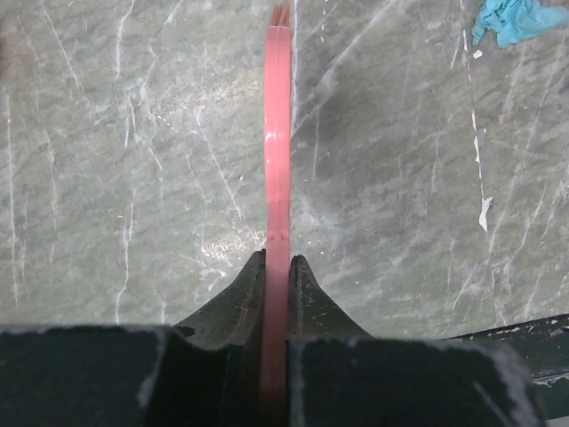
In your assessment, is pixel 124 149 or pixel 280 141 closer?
pixel 280 141

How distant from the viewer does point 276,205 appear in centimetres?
14.0

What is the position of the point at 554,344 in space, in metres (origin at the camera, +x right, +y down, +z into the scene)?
(0.269, 0.131, 0.368)

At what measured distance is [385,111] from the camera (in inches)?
12.41

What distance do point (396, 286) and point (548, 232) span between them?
0.146 m

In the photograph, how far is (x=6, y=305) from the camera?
0.377 m

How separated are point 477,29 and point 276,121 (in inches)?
9.70

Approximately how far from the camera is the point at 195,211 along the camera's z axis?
344 millimetres

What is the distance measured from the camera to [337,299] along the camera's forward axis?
36.4 cm

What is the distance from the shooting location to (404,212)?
338 millimetres

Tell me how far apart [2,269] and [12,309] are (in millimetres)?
41

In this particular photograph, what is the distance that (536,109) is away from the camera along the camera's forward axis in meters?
0.310

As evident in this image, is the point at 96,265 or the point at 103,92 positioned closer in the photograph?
the point at 103,92

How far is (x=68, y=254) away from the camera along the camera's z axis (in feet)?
1.182

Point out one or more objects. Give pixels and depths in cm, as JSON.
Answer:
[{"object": "teal scrap", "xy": [516, 18], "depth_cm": 27.7}]

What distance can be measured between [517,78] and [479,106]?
36 millimetres

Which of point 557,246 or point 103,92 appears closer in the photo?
point 103,92

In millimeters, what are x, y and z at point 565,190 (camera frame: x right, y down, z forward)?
(249, -20, 327)
